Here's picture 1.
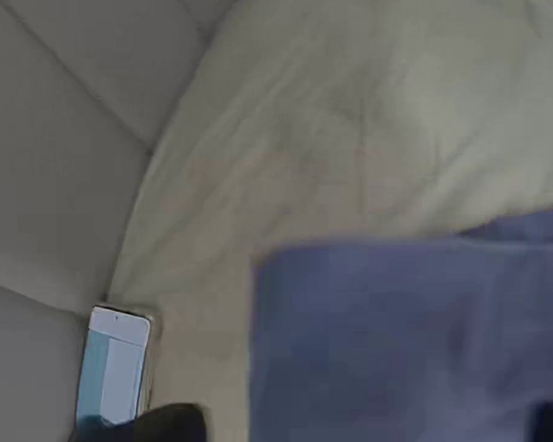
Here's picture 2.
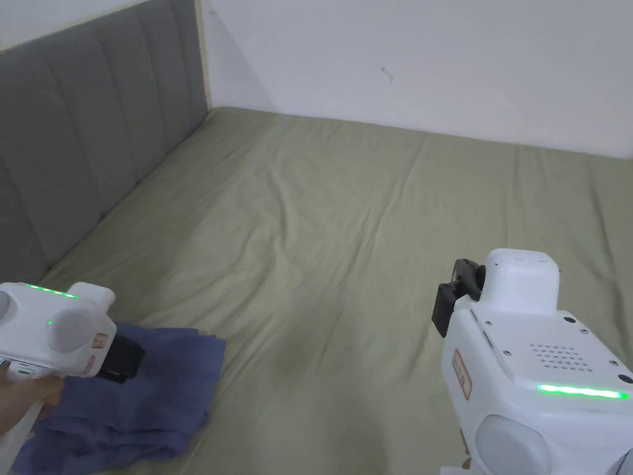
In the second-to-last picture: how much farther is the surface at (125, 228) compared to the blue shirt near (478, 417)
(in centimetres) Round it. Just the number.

18

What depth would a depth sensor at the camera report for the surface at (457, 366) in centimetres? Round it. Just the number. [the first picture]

13

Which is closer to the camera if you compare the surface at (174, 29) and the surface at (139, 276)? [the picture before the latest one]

surface at (139, 276)

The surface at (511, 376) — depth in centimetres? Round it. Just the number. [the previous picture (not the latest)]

12

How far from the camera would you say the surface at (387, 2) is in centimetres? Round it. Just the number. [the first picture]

29

